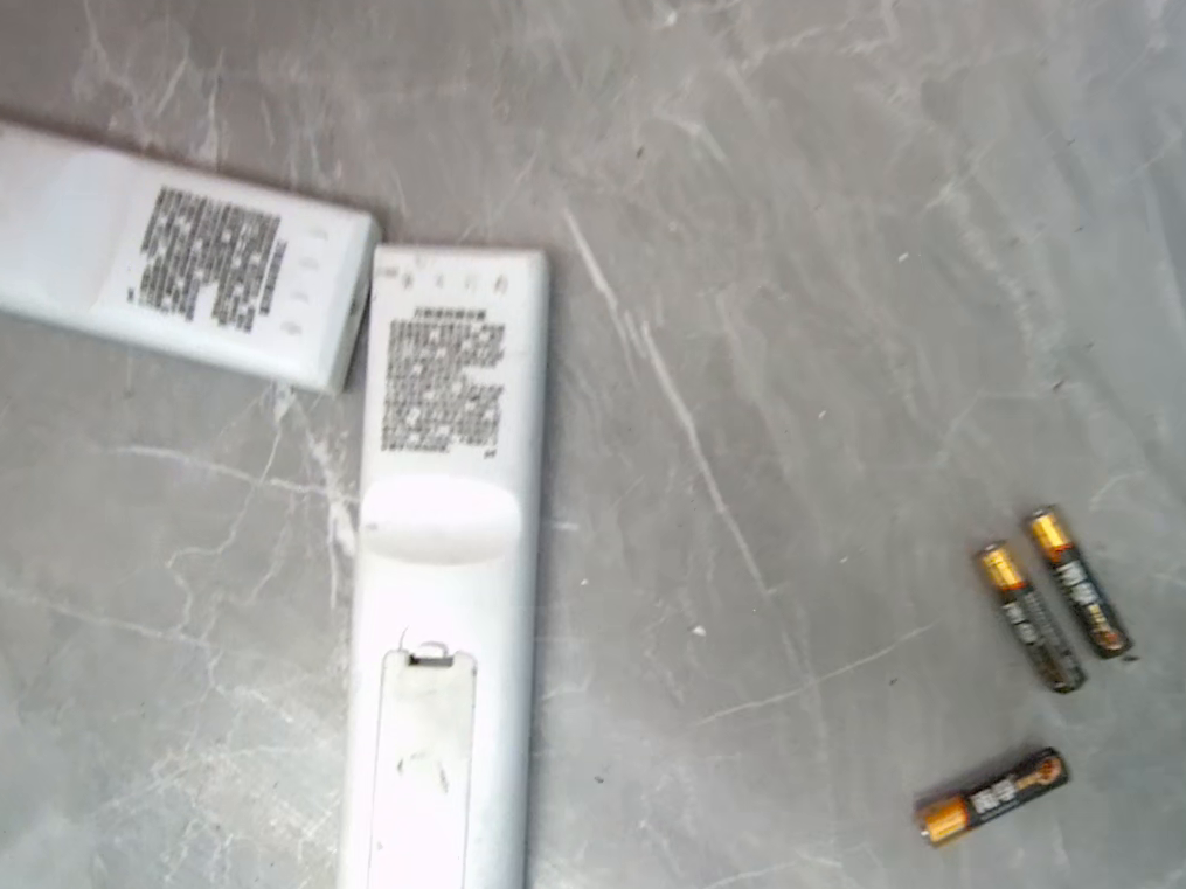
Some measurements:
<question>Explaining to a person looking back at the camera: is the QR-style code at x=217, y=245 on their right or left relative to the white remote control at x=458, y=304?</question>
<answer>right</answer>
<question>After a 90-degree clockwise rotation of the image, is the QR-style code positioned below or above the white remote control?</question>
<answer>above</answer>
